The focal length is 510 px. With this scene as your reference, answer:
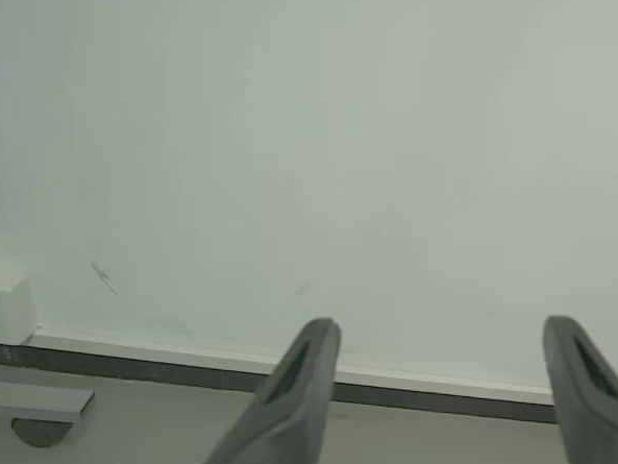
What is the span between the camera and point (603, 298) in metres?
0.662

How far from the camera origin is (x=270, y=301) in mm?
750

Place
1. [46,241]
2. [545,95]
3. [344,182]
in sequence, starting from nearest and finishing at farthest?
[545,95] → [344,182] → [46,241]

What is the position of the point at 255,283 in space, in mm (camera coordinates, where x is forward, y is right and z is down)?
(741, -71, 73)

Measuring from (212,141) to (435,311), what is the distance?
0.369m

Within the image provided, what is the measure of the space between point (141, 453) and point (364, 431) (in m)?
0.306

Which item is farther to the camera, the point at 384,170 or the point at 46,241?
the point at 46,241

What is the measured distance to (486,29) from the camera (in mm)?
567

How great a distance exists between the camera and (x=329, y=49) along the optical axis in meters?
0.607

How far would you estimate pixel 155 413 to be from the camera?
2.548 ft

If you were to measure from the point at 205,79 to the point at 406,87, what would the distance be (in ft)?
0.759

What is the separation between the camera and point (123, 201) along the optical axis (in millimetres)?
723

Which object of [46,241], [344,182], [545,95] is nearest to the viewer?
[545,95]

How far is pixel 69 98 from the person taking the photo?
2.239ft

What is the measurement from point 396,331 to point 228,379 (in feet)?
0.893

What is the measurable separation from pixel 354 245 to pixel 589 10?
0.397 m

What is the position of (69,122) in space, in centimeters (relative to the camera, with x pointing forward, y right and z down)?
(69.3, -27.7, -12.7)

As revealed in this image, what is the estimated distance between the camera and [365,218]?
0.677 metres

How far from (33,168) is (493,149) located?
22.51 inches

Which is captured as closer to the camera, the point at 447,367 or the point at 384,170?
the point at 384,170

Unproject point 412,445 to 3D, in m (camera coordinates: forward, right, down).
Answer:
(0.724, 0.150, 0.322)

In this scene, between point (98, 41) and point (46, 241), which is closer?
point (98, 41)

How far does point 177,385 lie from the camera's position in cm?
82.7
